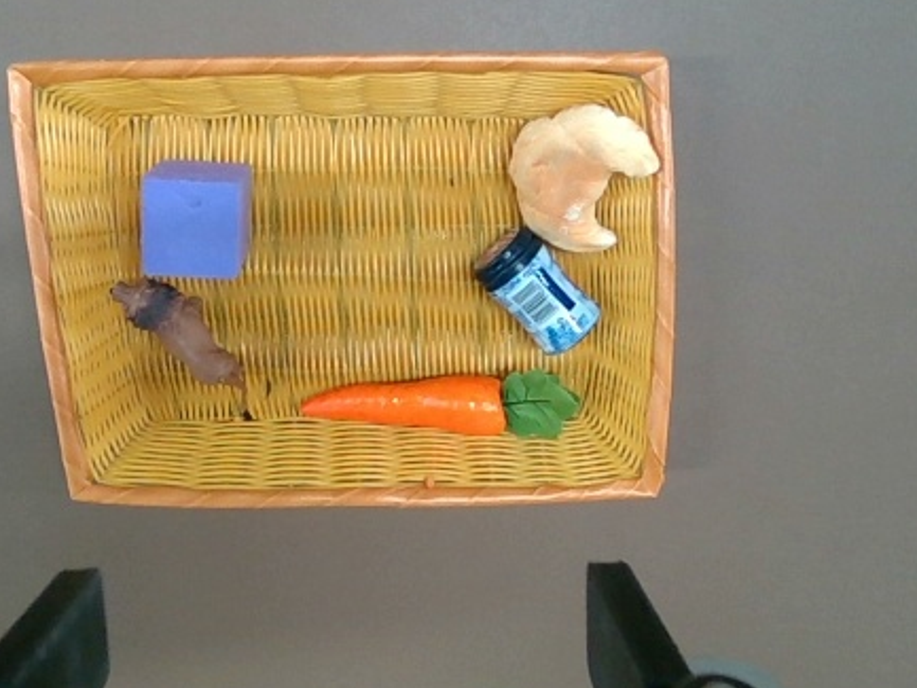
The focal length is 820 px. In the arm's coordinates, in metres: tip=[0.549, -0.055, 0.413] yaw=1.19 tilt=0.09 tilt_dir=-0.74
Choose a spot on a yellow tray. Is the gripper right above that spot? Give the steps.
Yellow tray: at (41, 276)
Where the gripper would land: (400, 247)
Offset right in the picture ~ -0.219 m
Offset up in the picture ~ -0.006 m
Picture right, in the arm's axes = (cos(yaw), sin(yaw)) = (cos(1.19), sin(1.19)) = (0.372, 0.928)
Picture up, in the arm's axes = (-sin(yaw), cos(yaw)) = (-0.928, 0.372)
Move = offset right * picture right + offset up * picture up = -0.219 * (0.372, 0.928) + (-0.006) * (-0.928, 0.372) = (-0.076, -0.205) m
Goal = tip + move = (0.549, -0.055) + (-0.076, -0.205) = (0.473, -0.260) m
Length of the move = sqrt((-0.076)**2 + (-0.205)**2) = 0.219 m
Lined up (within 0.02 m)? 0.219 >= 0.02, so no
